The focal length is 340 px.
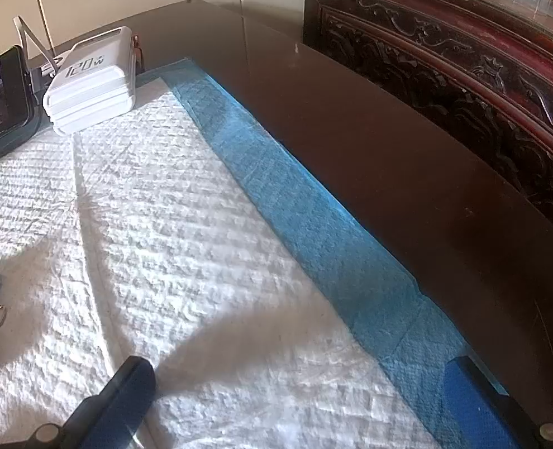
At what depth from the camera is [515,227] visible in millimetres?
148

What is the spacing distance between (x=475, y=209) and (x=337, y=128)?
0.310 ft

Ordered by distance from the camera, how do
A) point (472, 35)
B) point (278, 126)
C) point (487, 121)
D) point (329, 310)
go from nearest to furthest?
point (329, 310) → point (278, 126) → point (472, 35) → point (487, 121)

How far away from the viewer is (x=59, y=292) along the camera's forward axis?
13.4 cm

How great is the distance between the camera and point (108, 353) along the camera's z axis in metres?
0.114

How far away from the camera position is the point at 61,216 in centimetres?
16.5

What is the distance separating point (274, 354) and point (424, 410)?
0.056 m

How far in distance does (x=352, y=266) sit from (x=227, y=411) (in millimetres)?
74

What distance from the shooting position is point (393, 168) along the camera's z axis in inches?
6.95

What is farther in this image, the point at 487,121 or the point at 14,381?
the point at 487,121

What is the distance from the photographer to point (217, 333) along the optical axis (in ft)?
0.391

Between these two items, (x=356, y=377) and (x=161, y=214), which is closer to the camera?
(x=356, y=377)

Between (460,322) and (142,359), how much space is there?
0.386 feet

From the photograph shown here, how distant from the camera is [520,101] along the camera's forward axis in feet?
1.072

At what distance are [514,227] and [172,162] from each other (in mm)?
190

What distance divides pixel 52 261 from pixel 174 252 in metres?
0.069

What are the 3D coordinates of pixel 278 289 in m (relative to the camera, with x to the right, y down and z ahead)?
(0.001, 0.025, 0.130)

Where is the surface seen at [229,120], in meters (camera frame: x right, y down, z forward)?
(-0.030, -0.067, 0.213)

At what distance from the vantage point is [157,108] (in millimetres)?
234

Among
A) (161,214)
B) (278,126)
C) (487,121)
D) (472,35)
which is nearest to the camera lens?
(161,214)

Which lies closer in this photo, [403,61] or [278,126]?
[278,126]

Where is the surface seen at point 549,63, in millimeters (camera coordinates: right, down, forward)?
(298, -193, 263)

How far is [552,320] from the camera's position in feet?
0.364
